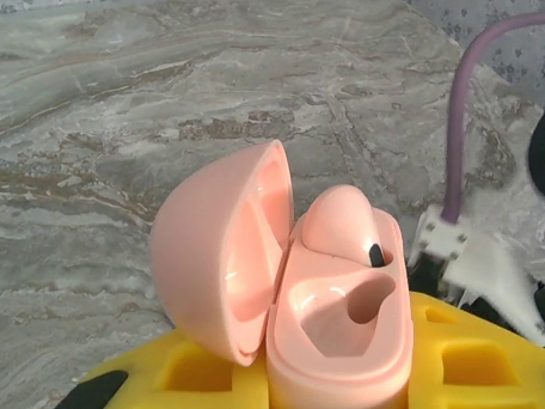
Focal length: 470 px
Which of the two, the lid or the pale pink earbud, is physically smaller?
the pale pink earbud
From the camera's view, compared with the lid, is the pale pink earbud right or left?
right
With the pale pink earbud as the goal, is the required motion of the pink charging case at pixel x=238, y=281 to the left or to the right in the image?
right
